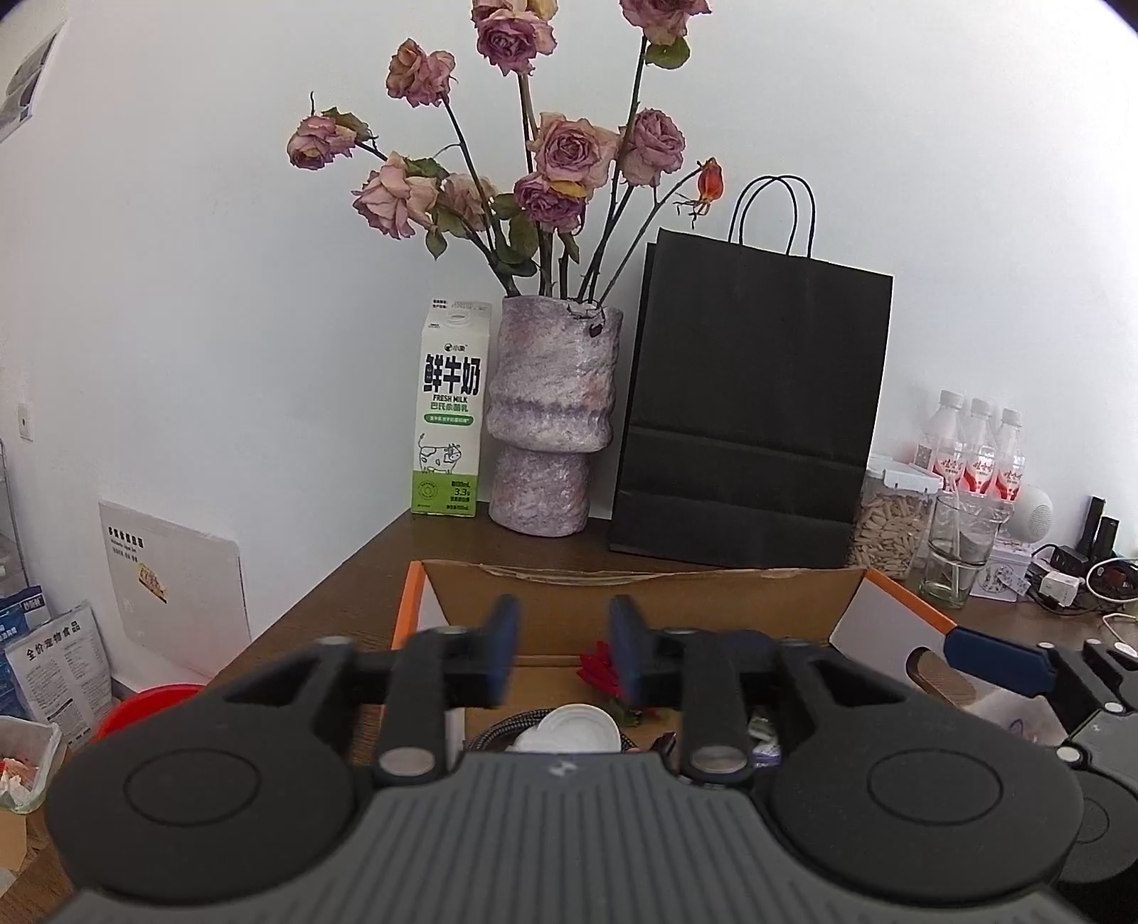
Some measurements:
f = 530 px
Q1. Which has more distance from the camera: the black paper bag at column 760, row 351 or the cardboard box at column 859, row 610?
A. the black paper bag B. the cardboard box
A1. A.

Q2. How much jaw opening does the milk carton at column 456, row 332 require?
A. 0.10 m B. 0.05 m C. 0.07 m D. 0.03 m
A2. C.

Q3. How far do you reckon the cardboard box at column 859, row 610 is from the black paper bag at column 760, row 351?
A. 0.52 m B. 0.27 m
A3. B.

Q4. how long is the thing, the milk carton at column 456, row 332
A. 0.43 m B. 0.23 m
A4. B.

